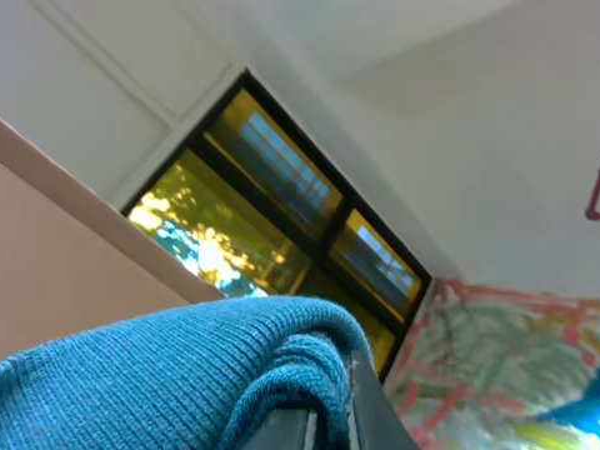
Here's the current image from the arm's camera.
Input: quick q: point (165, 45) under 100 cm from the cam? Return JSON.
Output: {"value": false}
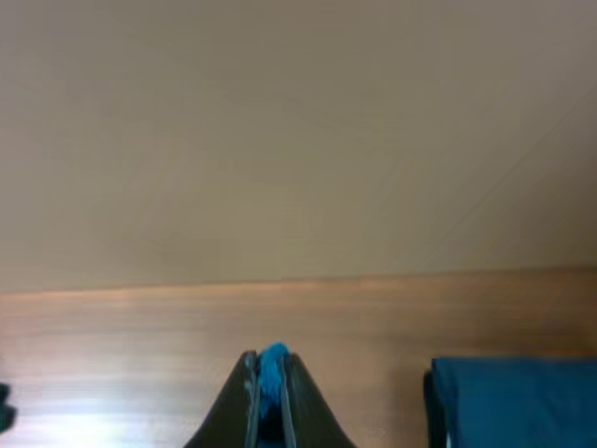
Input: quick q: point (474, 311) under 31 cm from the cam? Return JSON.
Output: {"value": false}
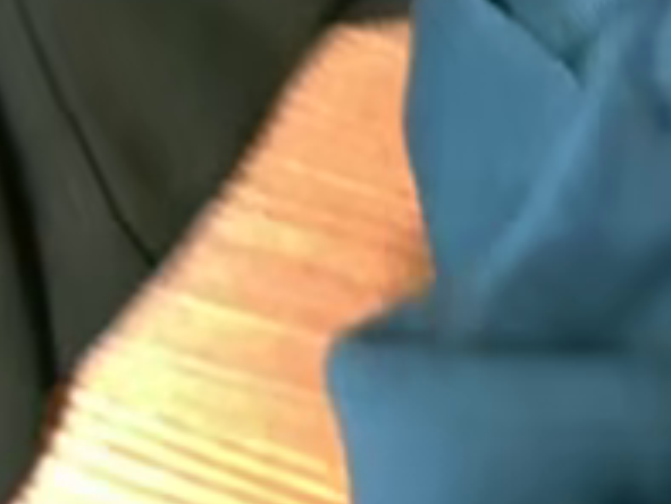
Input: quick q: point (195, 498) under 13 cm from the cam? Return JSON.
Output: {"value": false}
